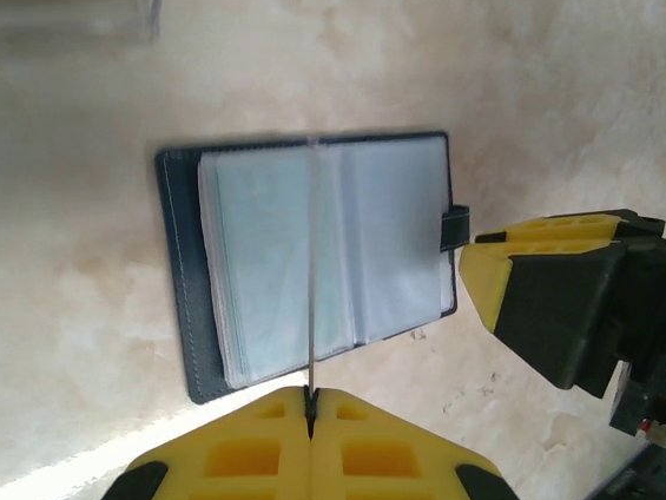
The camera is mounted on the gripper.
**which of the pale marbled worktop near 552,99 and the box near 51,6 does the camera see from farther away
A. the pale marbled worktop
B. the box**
A

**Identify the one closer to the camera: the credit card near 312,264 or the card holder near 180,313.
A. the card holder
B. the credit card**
A

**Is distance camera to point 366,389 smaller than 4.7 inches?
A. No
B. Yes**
A

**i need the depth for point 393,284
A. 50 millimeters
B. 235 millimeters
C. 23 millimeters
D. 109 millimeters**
B

